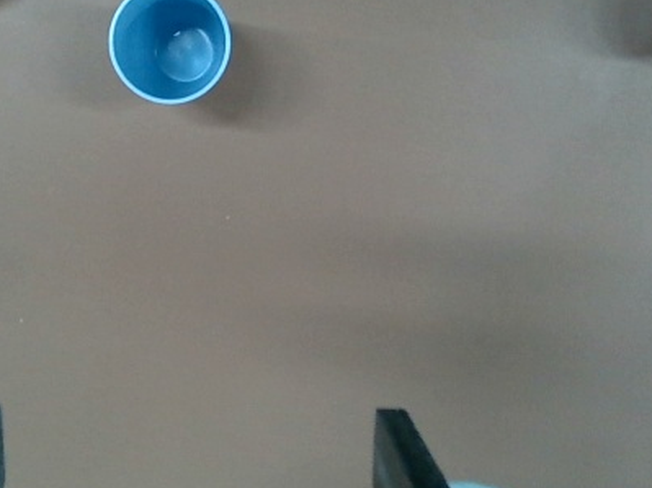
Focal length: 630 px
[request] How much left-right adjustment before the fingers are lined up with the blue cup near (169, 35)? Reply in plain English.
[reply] Approximately 0.040 m to the left.
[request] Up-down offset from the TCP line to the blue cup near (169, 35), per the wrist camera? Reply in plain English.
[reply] Move 0.147 m up.
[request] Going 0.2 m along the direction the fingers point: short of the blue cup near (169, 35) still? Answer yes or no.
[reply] Yes
